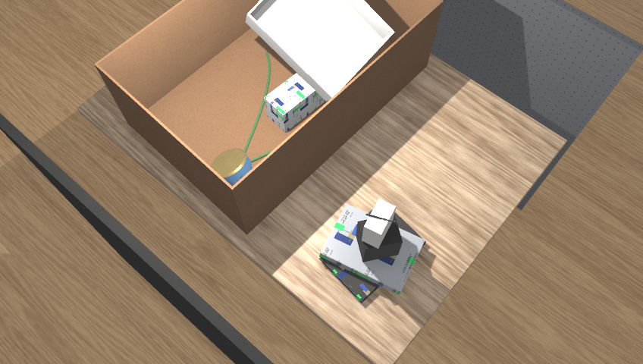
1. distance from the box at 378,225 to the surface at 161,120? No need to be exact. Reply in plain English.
0.6 m
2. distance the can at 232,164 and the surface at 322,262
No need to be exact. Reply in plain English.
Around 0.3 m, point to point.
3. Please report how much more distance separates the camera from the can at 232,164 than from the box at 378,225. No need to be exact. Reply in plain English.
The can at 232,164 is 0.2 m farther back.
